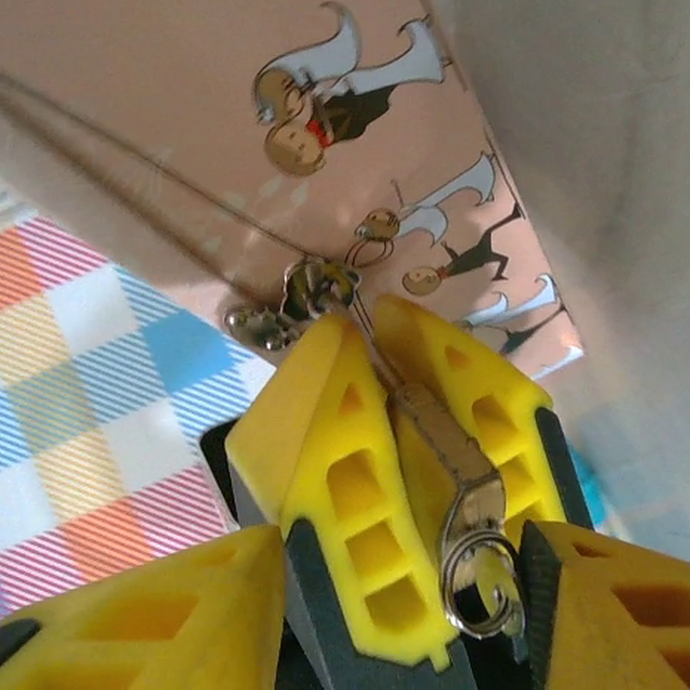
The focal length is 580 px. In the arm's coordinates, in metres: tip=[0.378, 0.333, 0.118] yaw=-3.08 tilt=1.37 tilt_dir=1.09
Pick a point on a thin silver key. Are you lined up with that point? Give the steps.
Thin silver key: at (472, 514)
Where the gripper would land if it went straight down: (460, 531)
Error right in the image: about -0.001 m
Error up in the image: about -0.002 m
Image right, in the arm's axes = (cos(yaw), sin(yaw)) = (cos(-3.08), sin(-3.08)) = (-0.998, -0.062)
Image up, in the arm's axes = (-sin(yaw), cos(yaw)) = (0.062, -0.998)
Move = error right * image right + error up * image up = -0.001 * (-0.998, -0.062) + (-0.002) * (0.062, -0.998) = (0.001, 0.002) m
Target = tip + move = (0.378, 0.333) + (0.001, 0.002) = (0.379, 0.335) m
Distance to move = sqrt(0.001^2 + 0.002^2) = 0.002 m
Lined up (within 0.02 m)? 0.002 < 0.02, so yes
